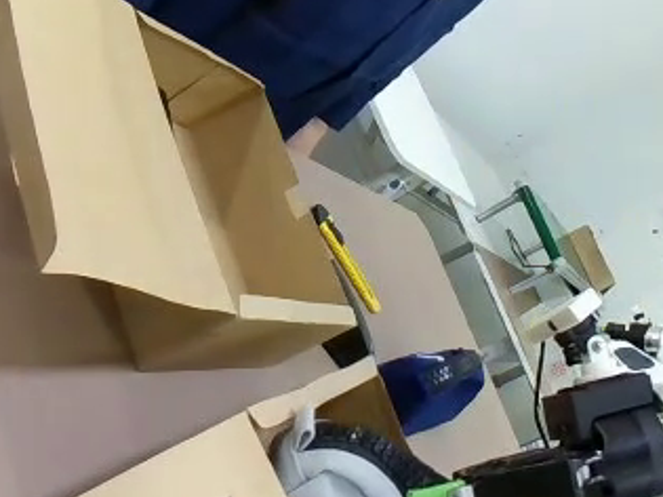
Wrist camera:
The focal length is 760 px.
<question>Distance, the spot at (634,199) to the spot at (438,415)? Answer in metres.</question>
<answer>2.734 m</answer>
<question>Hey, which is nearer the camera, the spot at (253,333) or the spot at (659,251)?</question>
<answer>The spot at (253,333)</answer>
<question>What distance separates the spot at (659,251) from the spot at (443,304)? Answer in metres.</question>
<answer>2.348 m</answer>
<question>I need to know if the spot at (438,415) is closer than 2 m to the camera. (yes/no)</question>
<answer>Yes</answer>
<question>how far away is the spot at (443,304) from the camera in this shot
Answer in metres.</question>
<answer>1.178 m</answer>
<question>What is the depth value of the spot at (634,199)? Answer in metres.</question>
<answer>3.242 m</answer>
